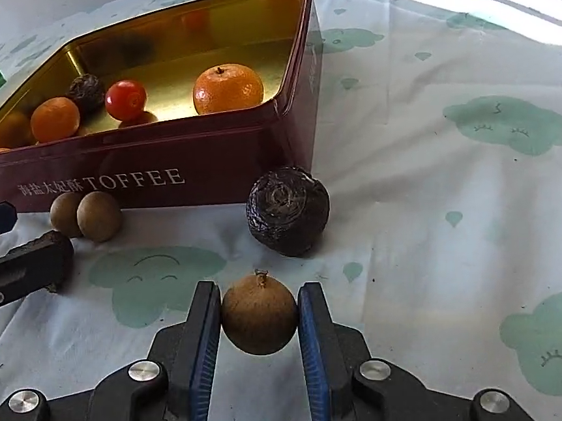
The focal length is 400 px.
Can you tell me whether the small brown longan or the cloth-covered worktop is closer to the camera? Answer in a sentence.
Answer: I'd say the small brown longan.
Does a 4.6 cm opening suffice to grasp the small brown longan across its width? Reply YES or NO.
Answer: YES
